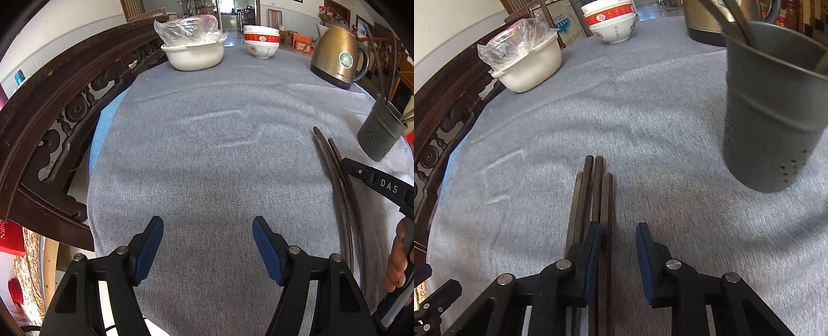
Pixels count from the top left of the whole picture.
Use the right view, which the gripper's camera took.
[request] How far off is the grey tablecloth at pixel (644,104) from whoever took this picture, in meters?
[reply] 0.213 m
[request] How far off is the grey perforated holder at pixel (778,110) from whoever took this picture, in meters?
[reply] 0.067 m
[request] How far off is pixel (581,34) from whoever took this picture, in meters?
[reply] 1.981 m
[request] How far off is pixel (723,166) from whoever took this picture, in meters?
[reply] 0.141 m
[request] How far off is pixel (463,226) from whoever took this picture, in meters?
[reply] 0.194 m
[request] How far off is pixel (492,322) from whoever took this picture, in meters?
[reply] 0.039 m
